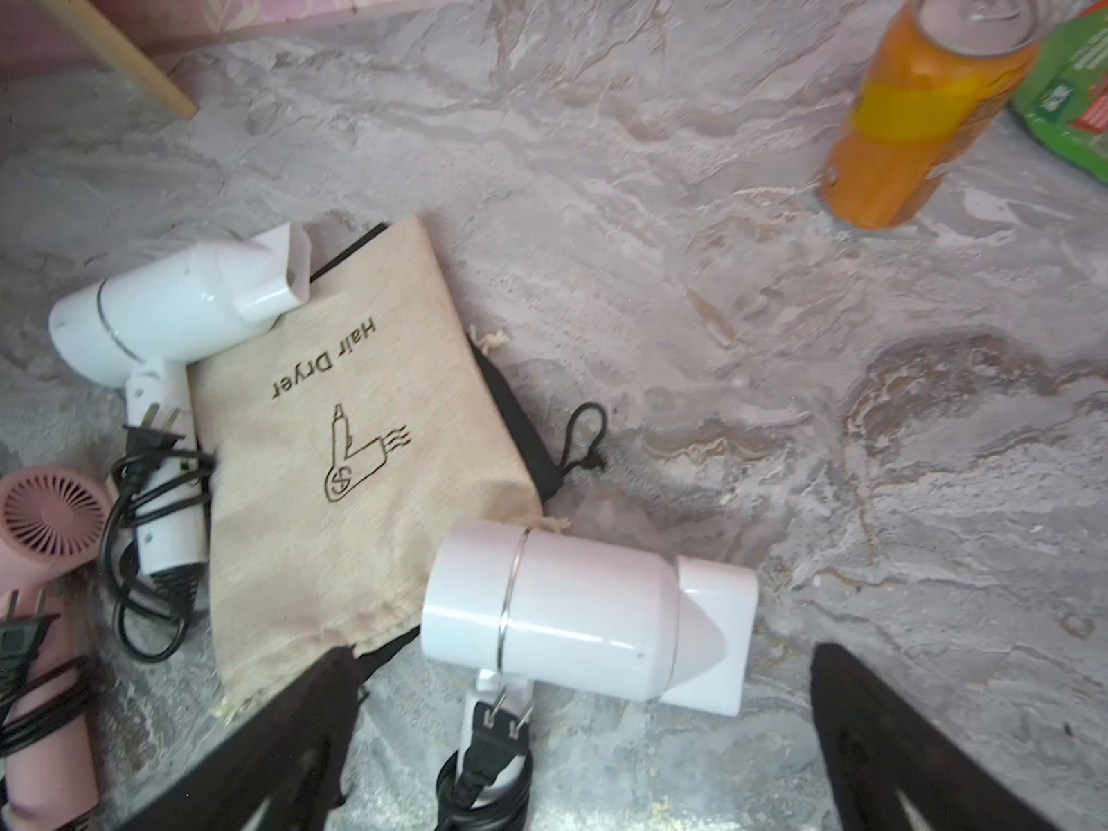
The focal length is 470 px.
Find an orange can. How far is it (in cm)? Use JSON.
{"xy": [958, 50], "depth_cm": 20.3}
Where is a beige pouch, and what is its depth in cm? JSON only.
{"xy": [352, 431], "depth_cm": 31.3}
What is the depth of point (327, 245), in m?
0.371
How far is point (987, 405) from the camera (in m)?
0.273
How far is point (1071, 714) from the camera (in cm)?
23.2
